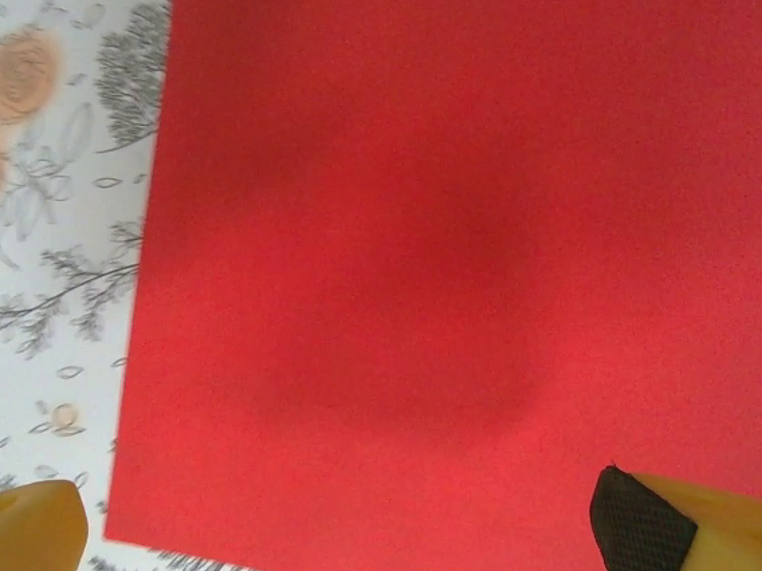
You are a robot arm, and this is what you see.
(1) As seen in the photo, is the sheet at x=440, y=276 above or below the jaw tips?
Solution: above
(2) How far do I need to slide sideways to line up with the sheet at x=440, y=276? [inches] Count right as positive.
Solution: +1
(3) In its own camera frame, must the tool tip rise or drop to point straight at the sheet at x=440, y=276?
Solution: up
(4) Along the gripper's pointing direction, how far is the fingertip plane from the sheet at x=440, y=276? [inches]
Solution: 3
